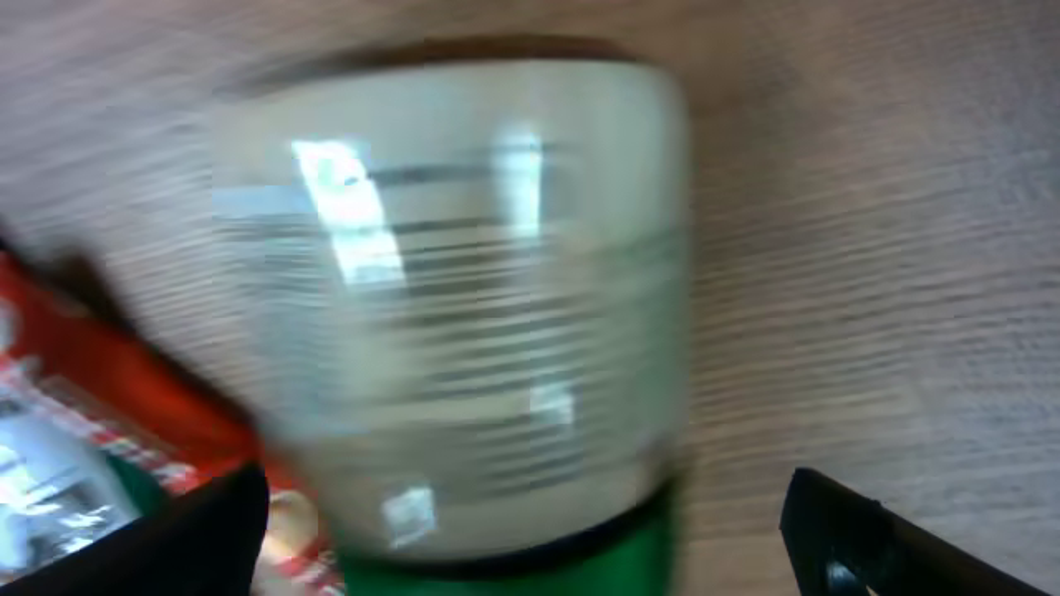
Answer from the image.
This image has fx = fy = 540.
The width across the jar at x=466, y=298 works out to 4 inches.
